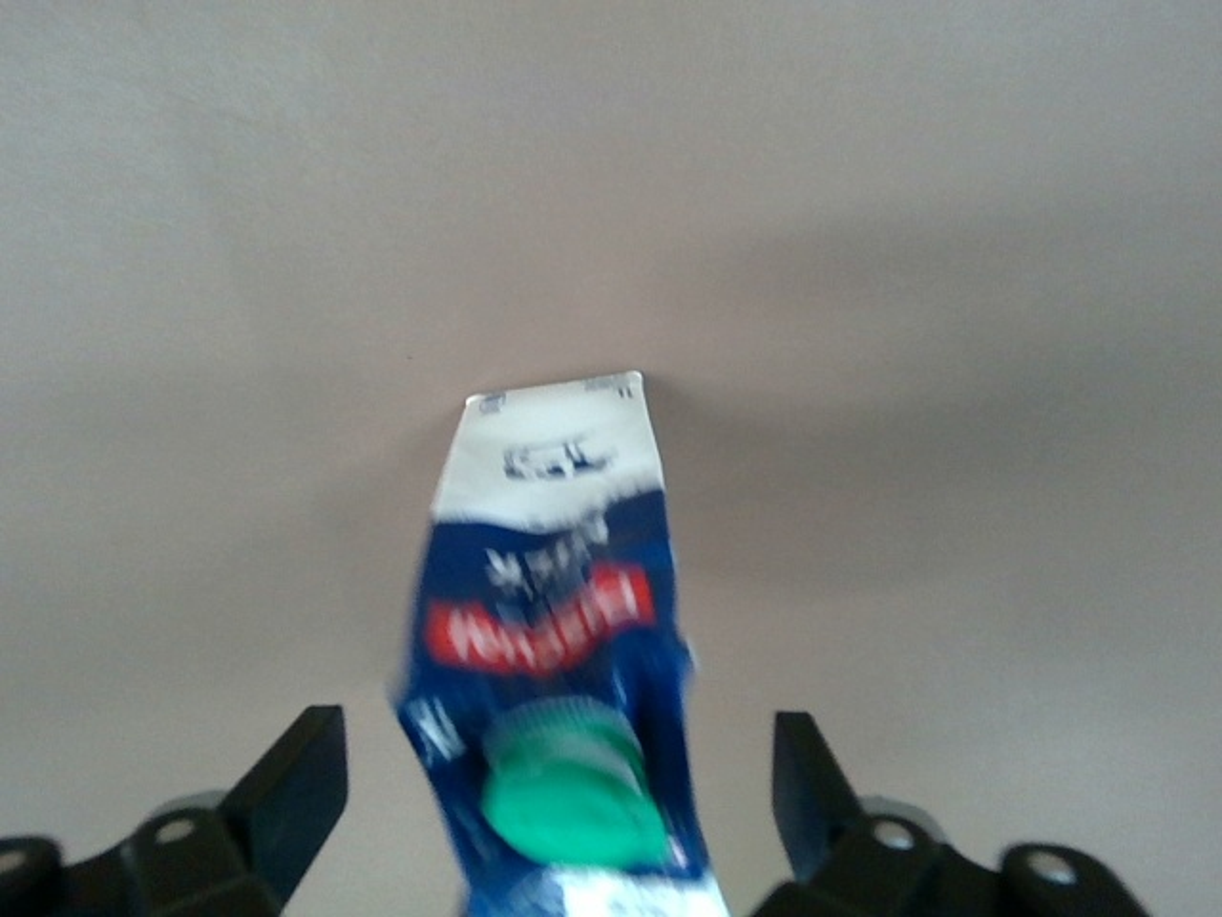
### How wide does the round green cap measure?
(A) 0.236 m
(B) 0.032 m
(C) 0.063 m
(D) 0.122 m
(B) 0.032 m

